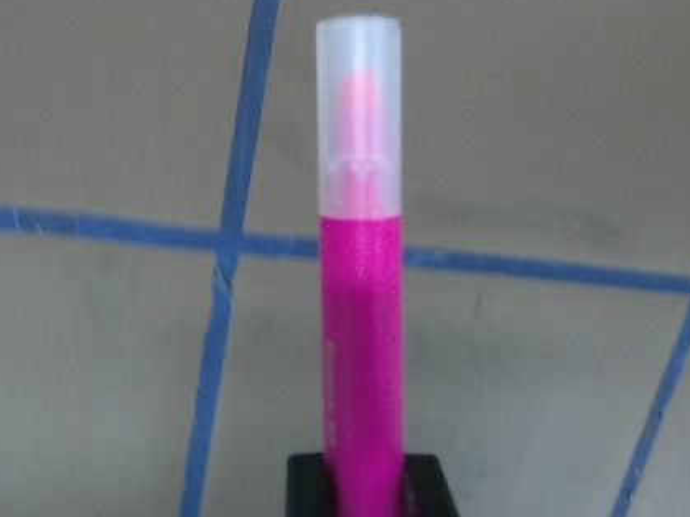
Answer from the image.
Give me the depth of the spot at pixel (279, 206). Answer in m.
0.318 metres
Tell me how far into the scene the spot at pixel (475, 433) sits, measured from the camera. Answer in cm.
39.1 centimetres
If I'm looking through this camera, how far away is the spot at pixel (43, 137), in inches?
11.2 inches
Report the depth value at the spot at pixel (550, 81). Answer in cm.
32.5 centimetres
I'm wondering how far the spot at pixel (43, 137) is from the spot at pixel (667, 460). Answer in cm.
36.0 centimetres
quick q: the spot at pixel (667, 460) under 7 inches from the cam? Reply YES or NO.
NO
